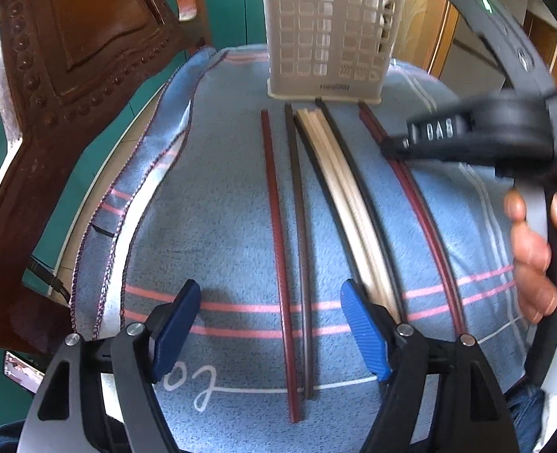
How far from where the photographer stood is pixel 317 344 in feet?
0.357

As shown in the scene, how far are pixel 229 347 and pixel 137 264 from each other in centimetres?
7.2

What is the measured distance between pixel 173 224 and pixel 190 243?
19 mm

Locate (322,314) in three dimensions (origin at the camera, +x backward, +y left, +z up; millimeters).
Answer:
(-117, -23, -46)

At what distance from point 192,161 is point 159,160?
0.028m

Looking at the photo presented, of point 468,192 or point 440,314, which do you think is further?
point 468,192

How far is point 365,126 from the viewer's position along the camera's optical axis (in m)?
0.203

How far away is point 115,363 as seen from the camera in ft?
0.169

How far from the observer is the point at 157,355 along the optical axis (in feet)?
0.208

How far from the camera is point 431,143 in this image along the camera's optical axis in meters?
0.127

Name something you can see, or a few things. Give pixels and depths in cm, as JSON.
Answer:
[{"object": "dark brown chopstick", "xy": [299, 225], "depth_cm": 14.3}, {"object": "grey perforated utensil holder", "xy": [325, 37], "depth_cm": 16.7}, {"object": "black chopstick", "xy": [346, 152], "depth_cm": 18.2}, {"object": "single red chopstick", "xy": [275, 225], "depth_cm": 14.3}, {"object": "blue towel", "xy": [218, 214], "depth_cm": 14.4}]

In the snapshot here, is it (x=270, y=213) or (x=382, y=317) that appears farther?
(x=270, y=213)

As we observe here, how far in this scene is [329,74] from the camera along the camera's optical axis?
0.205 m

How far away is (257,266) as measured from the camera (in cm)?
12.9

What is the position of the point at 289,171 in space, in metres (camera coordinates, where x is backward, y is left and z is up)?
(-0.167, -0.008, 0.039)

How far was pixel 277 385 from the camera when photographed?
3.85 inches

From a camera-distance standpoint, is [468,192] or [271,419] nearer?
[271,419]

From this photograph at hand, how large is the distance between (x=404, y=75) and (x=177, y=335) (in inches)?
15.80
